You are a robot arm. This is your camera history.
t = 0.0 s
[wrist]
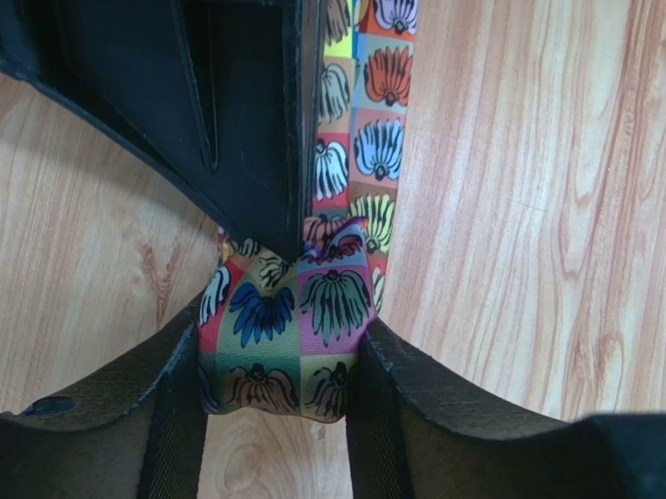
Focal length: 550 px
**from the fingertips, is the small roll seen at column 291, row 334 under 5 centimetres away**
yes

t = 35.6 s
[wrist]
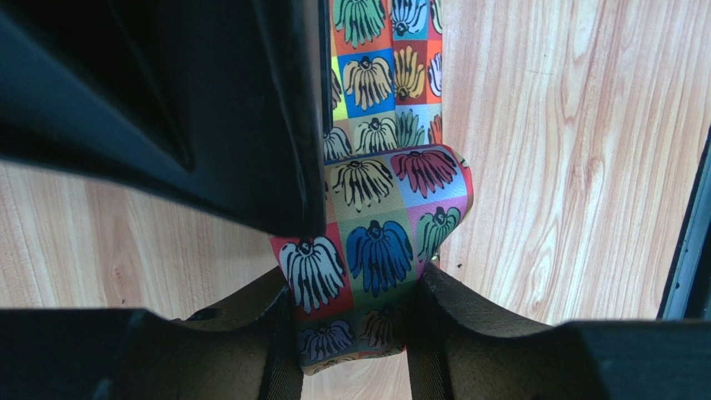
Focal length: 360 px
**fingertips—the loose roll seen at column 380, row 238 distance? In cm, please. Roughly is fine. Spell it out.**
five centimetres

